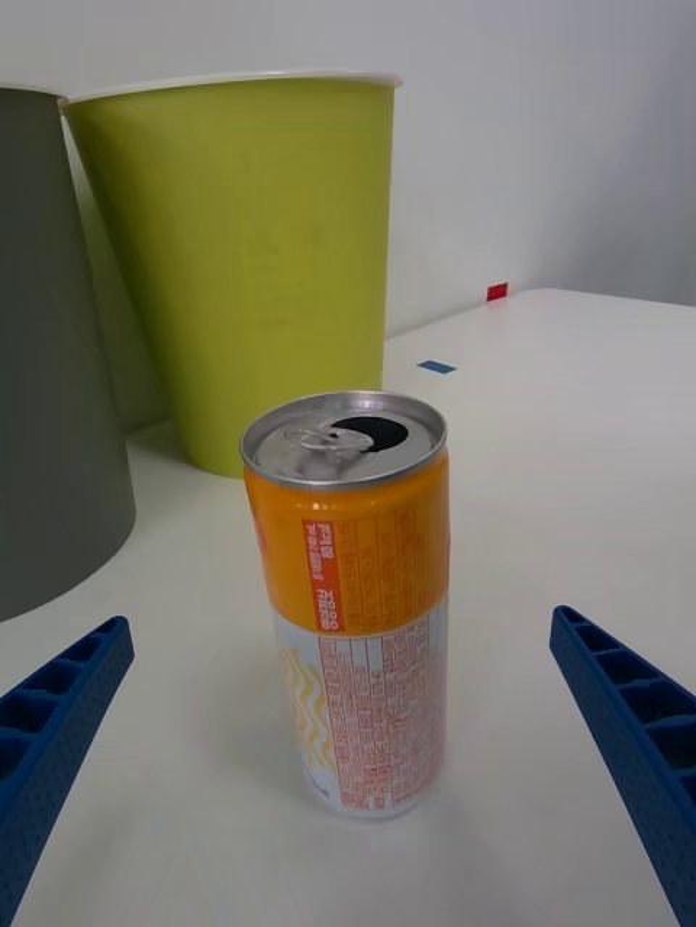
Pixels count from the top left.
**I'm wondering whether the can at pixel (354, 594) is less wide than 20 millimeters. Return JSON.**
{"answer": false}

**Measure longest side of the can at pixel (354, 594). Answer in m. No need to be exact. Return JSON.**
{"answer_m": 0.13}

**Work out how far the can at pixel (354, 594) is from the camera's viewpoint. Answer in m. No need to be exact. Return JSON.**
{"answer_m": 0.14}

